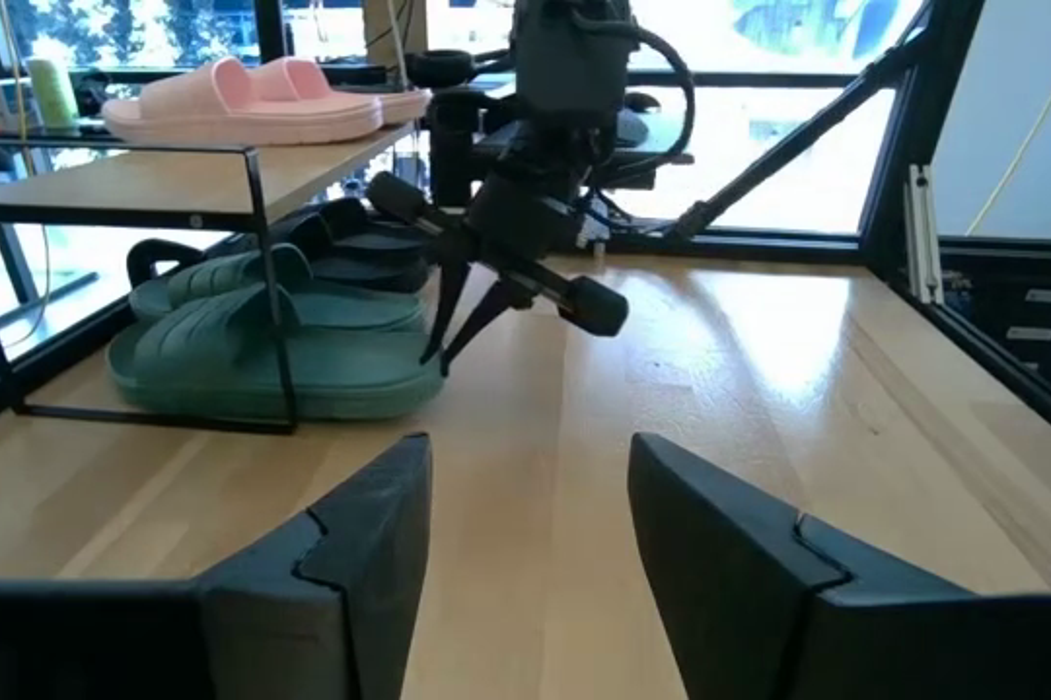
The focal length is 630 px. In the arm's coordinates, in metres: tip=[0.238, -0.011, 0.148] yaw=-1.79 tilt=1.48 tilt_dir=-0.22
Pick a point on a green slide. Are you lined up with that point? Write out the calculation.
Green slide: at (193, 368)
Where the gripper would land if it went straight down: below the picture
Offset right in the picture ≈ -0.193 m
Offset up in the picture ≈ 0.276 m
Picture right, in the arm's axes = (cos(yaw), sin(yaw)) = (cos(-1.79), sin(-1.79)) = (-0.217, -0.976)
Picture up, in the arm's axes = (-sin(yaw), cos(yaw)) = (0.976, -0.217)
Move = offset right · picture right + offset up · picture up = -0.193 · (-0.217, -0.976) + 0.276 · (0.976, -0.217) = (0.311, 0.128) m
New position = tip + move = (0.238, -0.011) + (0.311, 0.128) = (0.549, 0.117) m
Length of the move = √(0.311² + 0.128²) = 0.336 m
Lined up (within 0.02 m)? 0.336 ≥ 0.02, so no
